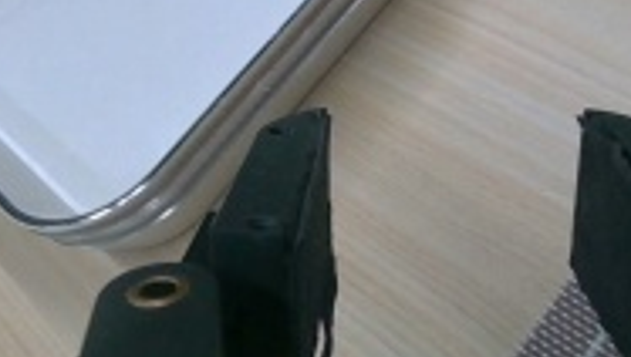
how much further is point x=8, y=149 than point x=278, y=250 from the cam
Answer in cm. Digits only. 16
how much further is point x=210, y=38 than point x=571, y=136 from the cam
Answer in cm. Digits only. 6
how much further is point x=99, y=146 than point x=477, y=244 from the cam
Answer in cm. Digits only. 5
Please report the distance between the lens and point x=399, y=159. Answer in cm. Digits only. 19
What's the spatial distance between point x=278, y=250 and point x=99, y=146, in cm? Digits only. 16
How far are point x=571, y=136 and point x=210, y=38 from each other, in cm? Digits only. 11
